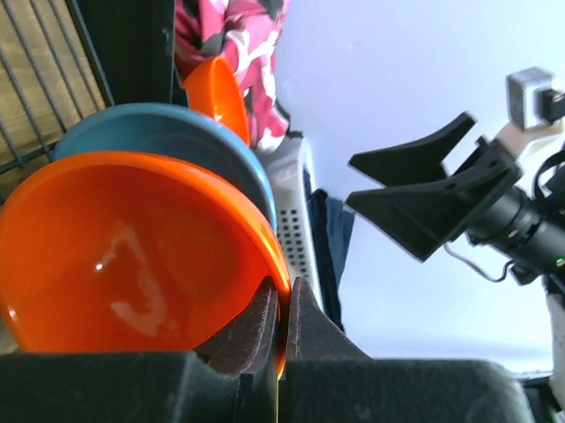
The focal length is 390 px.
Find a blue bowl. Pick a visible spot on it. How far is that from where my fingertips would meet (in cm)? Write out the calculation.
Where the fingertips would meet: pixel (287, 285), depth ≈ 14.9 cm
Blue bowl: pixel (176, 132), depth ≈ 17.8 cm
Ahead = object depth − fingertip depth = 17.8 − 14.9 = 2.9 cm
Right of the fingertips ≈ -5.3 cm
Down from the fingertips ≈ -6.8 cm
Straight-line distance = √(ahead² + right² + down²) = √(2.9² + (-5.3)² + (-6.8)²) = 9.1 cm
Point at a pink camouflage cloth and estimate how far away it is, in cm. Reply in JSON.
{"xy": [239, 28], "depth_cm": 40.3}
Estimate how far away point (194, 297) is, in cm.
17.4
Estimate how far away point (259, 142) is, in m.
0.567
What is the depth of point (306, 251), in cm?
50.1
